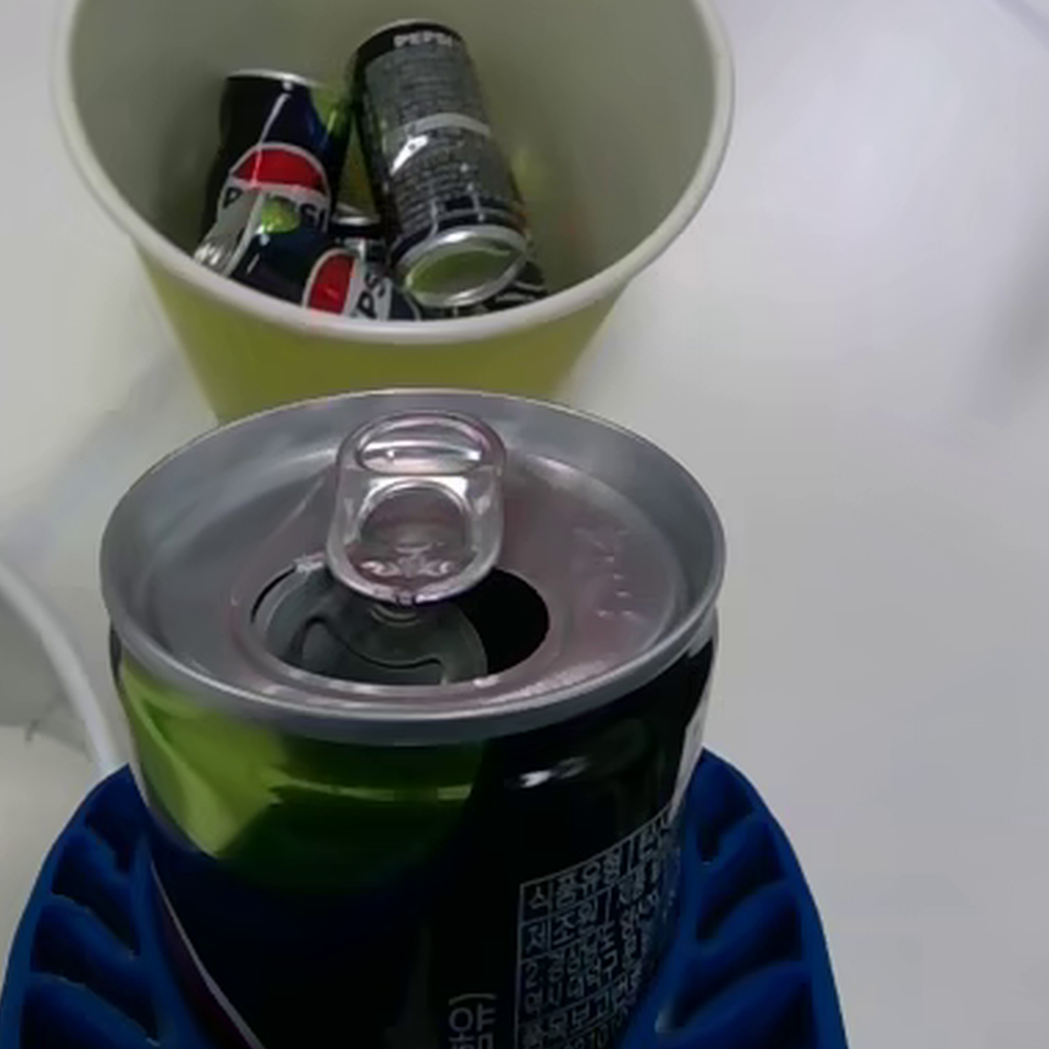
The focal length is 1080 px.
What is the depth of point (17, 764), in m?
0.442
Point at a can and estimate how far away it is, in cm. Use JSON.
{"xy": [439, 180], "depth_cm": 37.9}
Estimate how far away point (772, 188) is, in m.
0.601
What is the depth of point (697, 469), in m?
0.525
